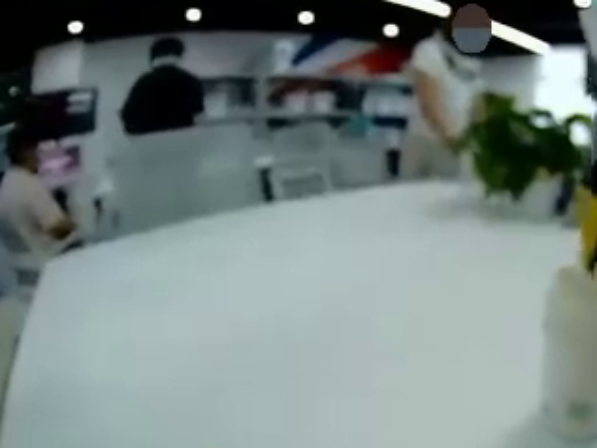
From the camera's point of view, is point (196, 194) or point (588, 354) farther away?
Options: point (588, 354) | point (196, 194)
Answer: point (196, 194)
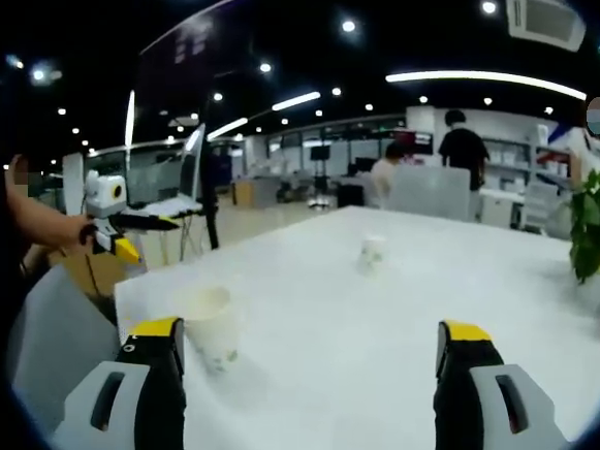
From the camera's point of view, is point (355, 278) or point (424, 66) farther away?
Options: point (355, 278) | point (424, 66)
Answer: point (424, 66)
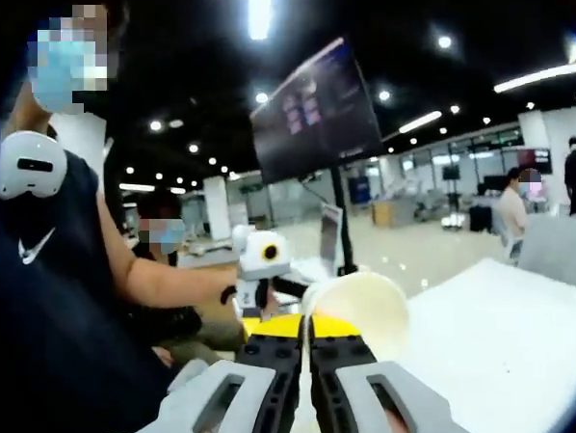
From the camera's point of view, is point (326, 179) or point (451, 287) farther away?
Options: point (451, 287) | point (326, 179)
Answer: point (326, 179)
